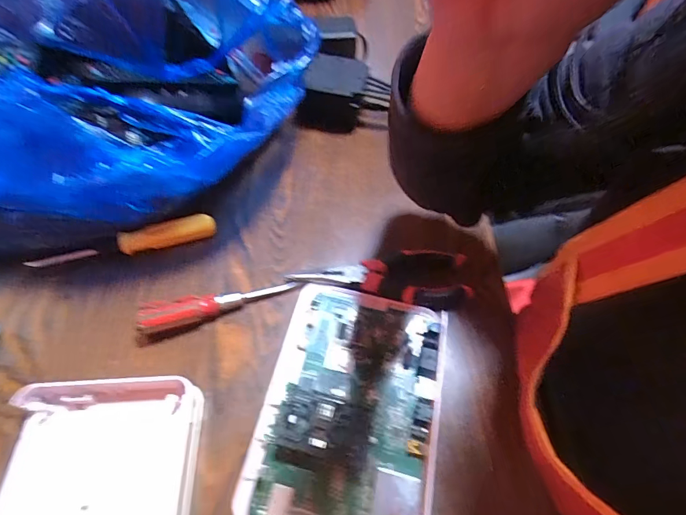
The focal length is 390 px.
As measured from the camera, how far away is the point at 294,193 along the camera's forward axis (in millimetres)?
405

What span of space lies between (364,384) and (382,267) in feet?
0.331

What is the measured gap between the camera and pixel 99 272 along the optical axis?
0.346 m

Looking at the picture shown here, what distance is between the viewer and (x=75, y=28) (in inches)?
11.39

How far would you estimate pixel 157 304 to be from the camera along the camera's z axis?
0.312m

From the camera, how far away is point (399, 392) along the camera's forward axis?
297 millimetres

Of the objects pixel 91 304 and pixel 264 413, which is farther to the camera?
pixel 91 304

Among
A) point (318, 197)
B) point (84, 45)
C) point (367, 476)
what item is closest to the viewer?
point (367, 476)

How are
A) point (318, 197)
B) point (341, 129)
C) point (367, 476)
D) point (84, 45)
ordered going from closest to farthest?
point (367, 476)
point (84, 45)
point (318, 197)
point (341, 129)

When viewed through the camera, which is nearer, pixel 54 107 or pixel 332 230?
pixel 54 107

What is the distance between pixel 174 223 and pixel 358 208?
0.587 feet

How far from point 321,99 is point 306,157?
0.215ft

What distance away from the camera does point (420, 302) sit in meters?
0.339

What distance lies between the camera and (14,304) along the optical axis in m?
0.330

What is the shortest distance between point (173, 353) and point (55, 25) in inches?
10.67

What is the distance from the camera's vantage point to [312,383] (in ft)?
0.974

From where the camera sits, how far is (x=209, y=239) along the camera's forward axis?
0.370 m

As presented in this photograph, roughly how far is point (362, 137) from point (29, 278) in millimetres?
360

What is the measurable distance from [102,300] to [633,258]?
37.6 cm

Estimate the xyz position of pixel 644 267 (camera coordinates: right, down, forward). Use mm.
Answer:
(133, 4, 175)

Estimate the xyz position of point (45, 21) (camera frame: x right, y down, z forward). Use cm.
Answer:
(-22.8, -18.1, 28.3)

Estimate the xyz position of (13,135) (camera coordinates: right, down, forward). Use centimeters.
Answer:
(-24.5, -9.1, 27.8)

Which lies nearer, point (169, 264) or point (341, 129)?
point (169, 264)
